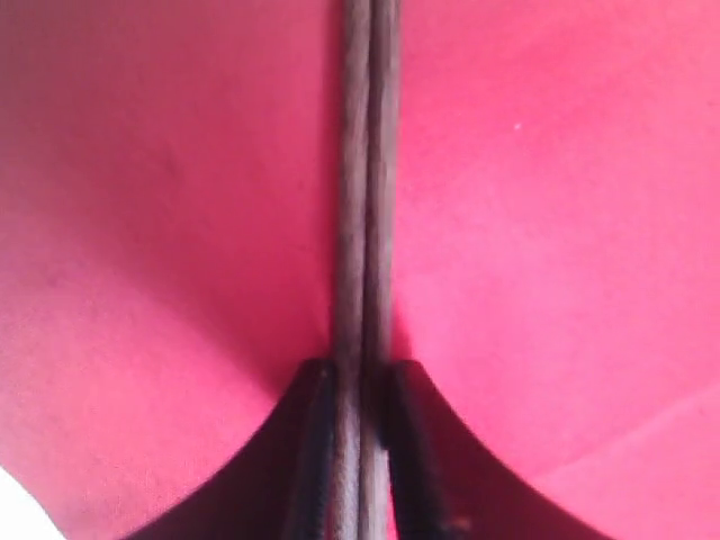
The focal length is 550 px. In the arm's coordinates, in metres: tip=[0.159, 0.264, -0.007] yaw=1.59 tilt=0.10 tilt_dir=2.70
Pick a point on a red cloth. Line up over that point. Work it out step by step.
Red cloth: pixel (169, 132)
Where the gripper would land: (354, 391)
Error right in the image ≈ -0.037 m
Error up in the image ≈ 0.055 m
Image right, in the arm's axes = (cos(yaw), sin(yaw)) = (cos(1.59), sin(1.59)) = (-0.019, 1.000)
Image up, in the arm's axes = (-sin(yaw), cos(yaw)) = (-1.000, -0.019)
Move = error right * image right + error up * image up = -0.037 * (-0.019, 1.000) + 0.055 * (-1.000, -0.019) = (-0.054, -0.038) m
New position = tip + move = (0.159, 0.264) + (-0.054, -0.038) = (0.105, 0.226) m
Distance to move = sqrt((-0.054)^2 + (-0.038)^2) = 0.066 m
Lined up already (within 0.02 m)? 0.066 >= 0.02, so no
